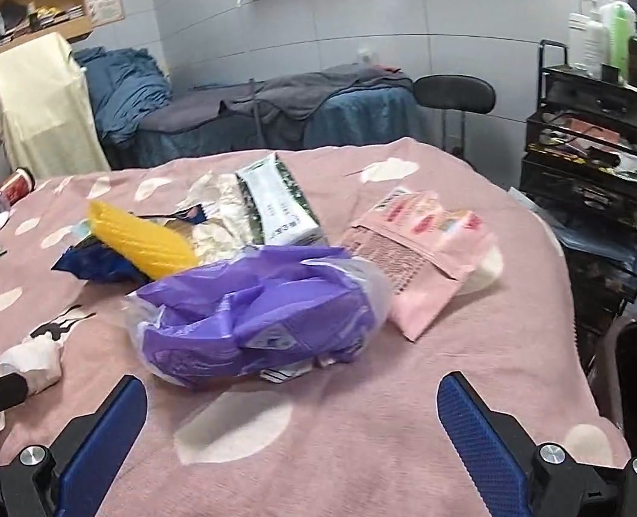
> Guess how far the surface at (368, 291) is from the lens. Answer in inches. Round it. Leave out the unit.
8
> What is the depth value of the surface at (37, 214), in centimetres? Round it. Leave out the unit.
64
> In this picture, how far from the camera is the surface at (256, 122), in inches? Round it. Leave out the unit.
40
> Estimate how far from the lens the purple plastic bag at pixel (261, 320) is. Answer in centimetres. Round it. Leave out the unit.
18
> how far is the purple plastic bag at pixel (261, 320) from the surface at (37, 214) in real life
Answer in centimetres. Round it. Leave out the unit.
76
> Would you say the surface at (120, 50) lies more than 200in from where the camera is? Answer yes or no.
no
